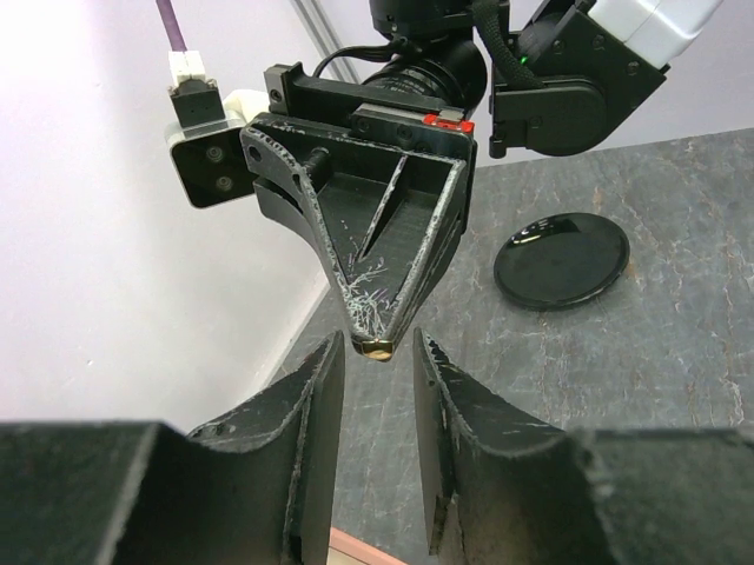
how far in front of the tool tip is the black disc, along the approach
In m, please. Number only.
0.283
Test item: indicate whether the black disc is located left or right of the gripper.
right
